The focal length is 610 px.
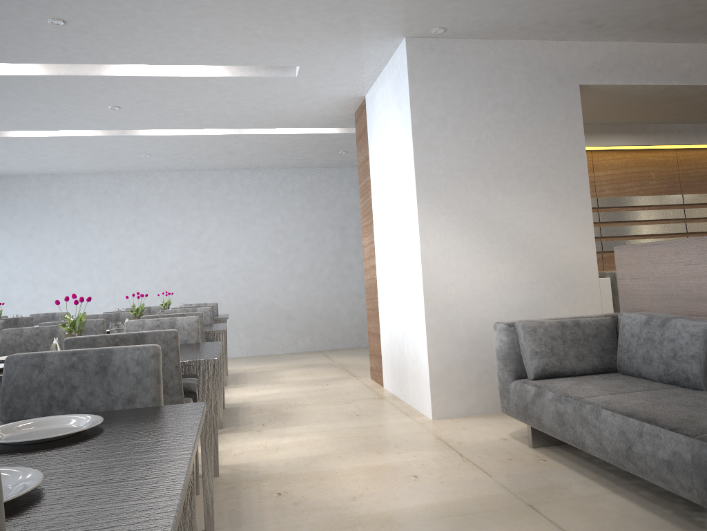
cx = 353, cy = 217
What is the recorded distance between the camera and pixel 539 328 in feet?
10.4

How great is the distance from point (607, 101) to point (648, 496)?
3253 millimetres

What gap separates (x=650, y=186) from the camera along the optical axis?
579cm

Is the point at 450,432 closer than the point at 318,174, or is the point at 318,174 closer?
the point at 450,432

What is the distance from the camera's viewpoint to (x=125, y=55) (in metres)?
4.13

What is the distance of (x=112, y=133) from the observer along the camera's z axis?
6.17 metres

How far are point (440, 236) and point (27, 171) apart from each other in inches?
234

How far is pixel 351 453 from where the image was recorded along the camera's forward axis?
3.20 metres

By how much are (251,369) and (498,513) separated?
4.79m

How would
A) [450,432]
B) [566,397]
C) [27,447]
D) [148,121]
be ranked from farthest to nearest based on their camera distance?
[148,121], [450,432], [566,397], [27,447]

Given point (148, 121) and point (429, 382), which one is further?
point (148, 121)

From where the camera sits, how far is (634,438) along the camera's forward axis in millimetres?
2200

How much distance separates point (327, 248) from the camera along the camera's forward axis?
8.43m

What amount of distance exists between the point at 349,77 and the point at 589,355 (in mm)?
2775

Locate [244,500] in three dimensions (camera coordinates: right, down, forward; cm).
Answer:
(-46, 120, 258)

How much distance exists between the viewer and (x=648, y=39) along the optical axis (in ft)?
14.4

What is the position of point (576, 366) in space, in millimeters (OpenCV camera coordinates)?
(1134, 756, 3109)

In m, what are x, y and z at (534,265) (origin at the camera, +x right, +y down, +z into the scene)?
(1.21, 0.32, 4.09)

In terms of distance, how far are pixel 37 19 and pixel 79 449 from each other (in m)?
3.23

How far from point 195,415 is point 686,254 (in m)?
2.69

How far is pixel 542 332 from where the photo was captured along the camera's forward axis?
3.17 metres

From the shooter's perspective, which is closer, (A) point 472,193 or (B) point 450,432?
(B) point 450,432

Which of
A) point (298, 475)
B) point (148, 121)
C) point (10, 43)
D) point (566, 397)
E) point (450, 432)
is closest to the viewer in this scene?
point (566, 397)
